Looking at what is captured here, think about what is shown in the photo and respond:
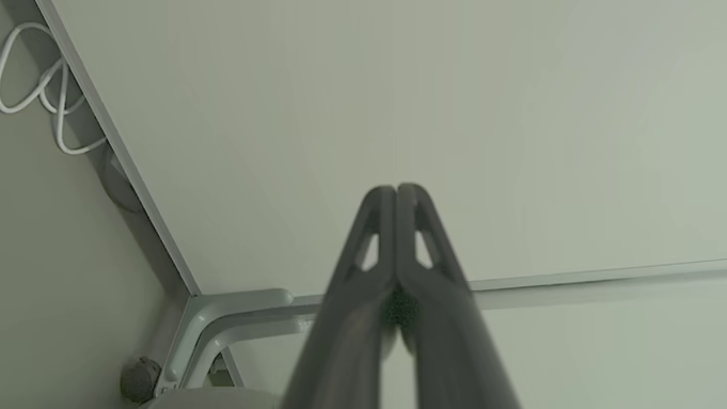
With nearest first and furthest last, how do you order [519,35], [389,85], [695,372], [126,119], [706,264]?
[519,35], [389,85], [126,119], [706,264], [695,372]

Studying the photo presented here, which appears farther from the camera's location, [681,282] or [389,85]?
[681,282]

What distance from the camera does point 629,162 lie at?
742 mm

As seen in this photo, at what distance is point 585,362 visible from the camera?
1021 mm

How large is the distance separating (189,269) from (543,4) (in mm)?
726

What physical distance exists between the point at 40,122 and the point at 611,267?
91.4 centimetres

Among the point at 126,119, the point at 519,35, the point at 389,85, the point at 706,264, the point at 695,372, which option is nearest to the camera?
the point at 519,35

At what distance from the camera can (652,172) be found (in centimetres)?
75.0

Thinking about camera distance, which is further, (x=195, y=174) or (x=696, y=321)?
(x=696, y=321)

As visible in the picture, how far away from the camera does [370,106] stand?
0.72 m

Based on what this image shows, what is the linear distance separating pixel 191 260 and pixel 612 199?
710 mm

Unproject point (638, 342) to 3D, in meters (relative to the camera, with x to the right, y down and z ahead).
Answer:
(0.529, 0.266, 0.972)

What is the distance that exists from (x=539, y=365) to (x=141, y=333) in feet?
2.45

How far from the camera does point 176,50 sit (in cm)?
68.9

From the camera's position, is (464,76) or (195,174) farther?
(195,174)

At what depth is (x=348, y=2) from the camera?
630mm

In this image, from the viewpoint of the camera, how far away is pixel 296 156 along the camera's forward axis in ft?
2.56

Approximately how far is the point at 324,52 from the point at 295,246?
0.36 m

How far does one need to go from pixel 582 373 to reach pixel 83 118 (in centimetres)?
101.7

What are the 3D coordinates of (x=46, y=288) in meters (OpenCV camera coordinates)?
(-0.424, 0.112, 0.738)

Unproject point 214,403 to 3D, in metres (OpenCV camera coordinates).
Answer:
(-0.197, 0.264, 0.730)

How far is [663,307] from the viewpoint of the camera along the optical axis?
0.91 metres

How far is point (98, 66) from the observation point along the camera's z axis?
713 mm
